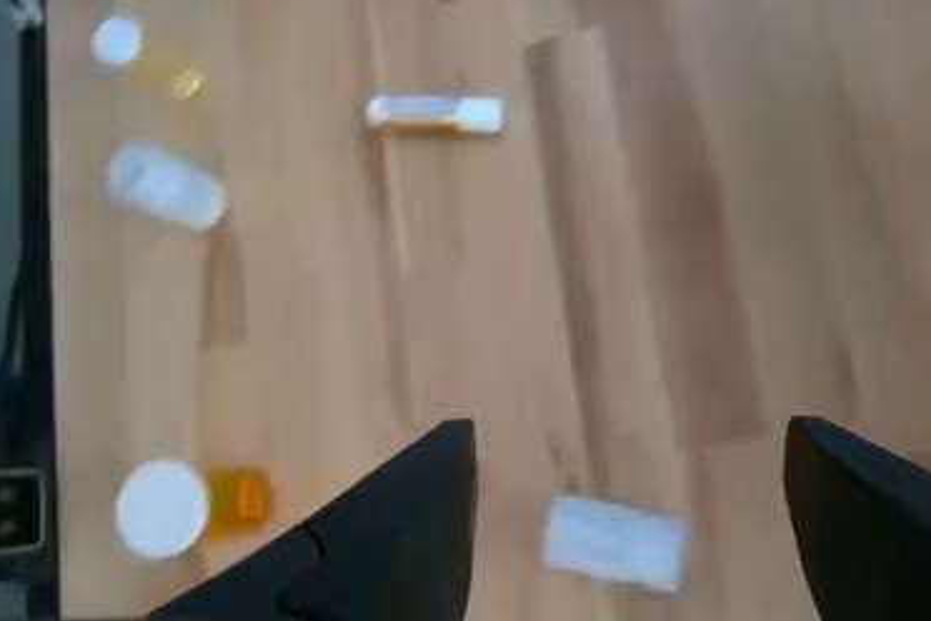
**up or down in the picture so the gripper points at the white bottle @ (611, 537)**
down

**Is the white bottle @ (611, 537) still farther away than 10 in along the line the tool tip is pointing? True or false?**
false

